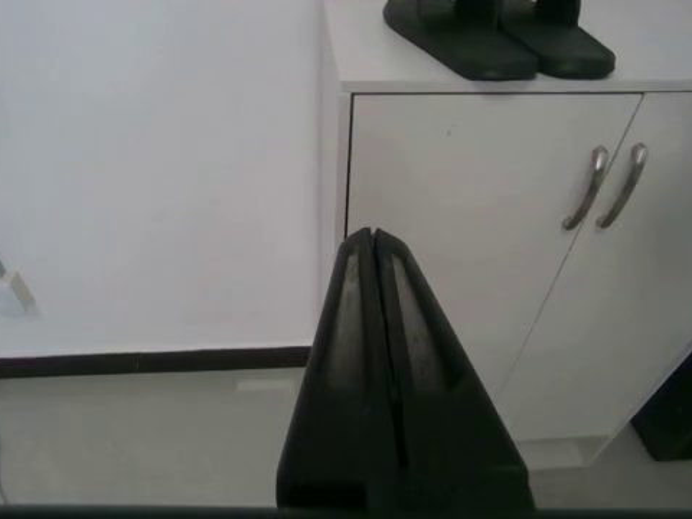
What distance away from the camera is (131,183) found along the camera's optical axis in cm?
65.9

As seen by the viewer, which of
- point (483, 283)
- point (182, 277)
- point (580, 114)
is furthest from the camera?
point (182, 277)

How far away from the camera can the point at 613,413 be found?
28.75 inches

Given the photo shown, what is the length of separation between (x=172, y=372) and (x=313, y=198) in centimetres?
49.8

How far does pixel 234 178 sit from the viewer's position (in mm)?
670

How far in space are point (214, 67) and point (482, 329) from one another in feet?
1.47

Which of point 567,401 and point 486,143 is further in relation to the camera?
point 567,401

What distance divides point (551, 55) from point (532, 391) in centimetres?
47.5

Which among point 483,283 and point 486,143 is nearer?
point 486,143

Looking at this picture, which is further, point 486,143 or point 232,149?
point 232,149

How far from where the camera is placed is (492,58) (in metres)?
0.33

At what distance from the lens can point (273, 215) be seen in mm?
718

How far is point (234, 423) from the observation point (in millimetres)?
883

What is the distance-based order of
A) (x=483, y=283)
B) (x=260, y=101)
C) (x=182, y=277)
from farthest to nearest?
1. (x=182, y=277)
2. (x=260, y=101)
3. (x=483, y=283)

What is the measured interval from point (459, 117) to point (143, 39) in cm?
40.0

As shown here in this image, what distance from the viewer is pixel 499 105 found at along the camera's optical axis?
0.35 metres

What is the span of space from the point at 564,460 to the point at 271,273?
0.65m

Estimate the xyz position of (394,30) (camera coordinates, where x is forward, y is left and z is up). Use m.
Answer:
(0.392, -0.040, 0.189)

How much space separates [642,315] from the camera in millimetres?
564

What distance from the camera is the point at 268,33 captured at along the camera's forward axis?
553 millimetres

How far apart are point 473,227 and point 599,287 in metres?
0.19

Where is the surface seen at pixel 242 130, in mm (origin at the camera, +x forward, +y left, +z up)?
(624, 138, 172)

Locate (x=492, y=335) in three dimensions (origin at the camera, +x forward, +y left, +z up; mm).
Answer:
(556, -171, -89)
